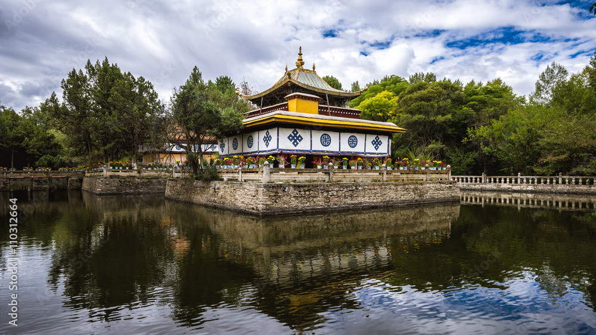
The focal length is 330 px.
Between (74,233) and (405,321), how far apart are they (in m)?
13.3

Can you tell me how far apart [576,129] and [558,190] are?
19.6ft

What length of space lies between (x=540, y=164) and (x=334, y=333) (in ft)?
127

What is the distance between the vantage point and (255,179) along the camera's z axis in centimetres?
1842

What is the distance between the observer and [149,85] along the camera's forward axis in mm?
37219

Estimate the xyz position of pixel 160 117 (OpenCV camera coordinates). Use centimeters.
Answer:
(-1039, -378, 2483)

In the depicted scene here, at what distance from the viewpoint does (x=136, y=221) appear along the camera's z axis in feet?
53.1

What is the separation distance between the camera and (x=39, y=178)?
35938 millimetres

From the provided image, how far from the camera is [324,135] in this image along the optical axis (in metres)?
24.4

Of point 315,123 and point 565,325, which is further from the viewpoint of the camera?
point 315,123

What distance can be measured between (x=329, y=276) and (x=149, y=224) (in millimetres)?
10632

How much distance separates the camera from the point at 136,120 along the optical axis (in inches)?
1289

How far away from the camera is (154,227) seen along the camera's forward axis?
14781 millimetres

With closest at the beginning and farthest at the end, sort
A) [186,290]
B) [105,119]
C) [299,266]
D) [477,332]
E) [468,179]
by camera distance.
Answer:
[477,332] < [186,290] < [299,266] < [105,119] < [468,179]

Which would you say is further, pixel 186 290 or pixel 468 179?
pixel 468 179

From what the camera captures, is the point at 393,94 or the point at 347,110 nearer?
the point at 347,110

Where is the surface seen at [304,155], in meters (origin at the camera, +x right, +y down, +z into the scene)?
(0.46, -0.88, 24.36)

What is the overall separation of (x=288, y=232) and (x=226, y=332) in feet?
26.0

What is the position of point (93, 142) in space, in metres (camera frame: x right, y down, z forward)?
(-23.86, -2.92, 38.28)

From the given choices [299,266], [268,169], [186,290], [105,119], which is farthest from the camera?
[105,119]

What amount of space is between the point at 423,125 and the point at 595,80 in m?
16.9

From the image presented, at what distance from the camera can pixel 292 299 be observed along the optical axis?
6992 mm

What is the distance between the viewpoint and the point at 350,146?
25.7 meters
